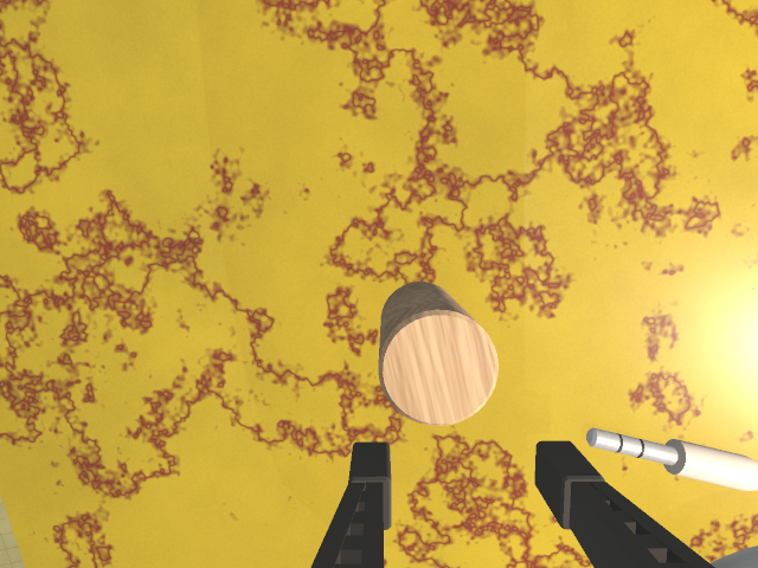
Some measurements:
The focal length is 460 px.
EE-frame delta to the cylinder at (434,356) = left: 0.8cm, up: 2.8cm, back: 0.4cm
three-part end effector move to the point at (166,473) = left: 9.8cm, down: 3.3cm, forward: 5.4cm
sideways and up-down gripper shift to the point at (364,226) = left: 2.5cm, up: 5.7cm
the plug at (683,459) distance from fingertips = 9.4cm
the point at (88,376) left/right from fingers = left: 12.4cm
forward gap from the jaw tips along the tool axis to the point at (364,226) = 5.3cm
